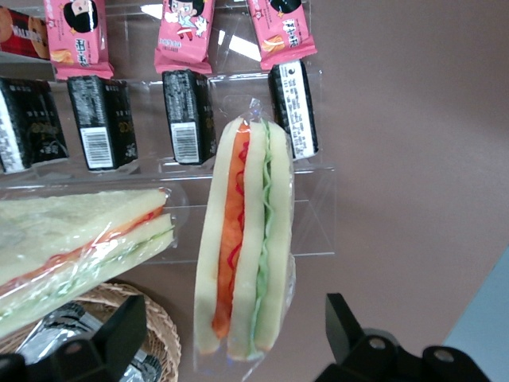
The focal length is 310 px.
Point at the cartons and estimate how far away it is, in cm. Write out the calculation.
Pixel: (187, 115)
Opposite edges: (184, 70), (196, 165)
Span in pixels = sqrt((196 - 184)^2 + (165 - 70)^2) = 96 px
True span ≈ 7.2 cm
Distance = focal length * true span / span in pixels = 310 * 7.2 / 96 = 23.2 cm
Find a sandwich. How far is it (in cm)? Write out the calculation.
Pixel: (245, 239)
Opposite edges: (242, 361), (250, 116)
Span in pixels = sqrt((250 - 242)^2 + (361 - 116)^2) = 245 px
True span ≈ 15.5 cm
Distance = focal length * true span / span in pixels = 310 * 15.5 / 245 = 19.6 cm
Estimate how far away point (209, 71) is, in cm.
31.7
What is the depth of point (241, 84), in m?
0.355
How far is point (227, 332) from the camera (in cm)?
15.9
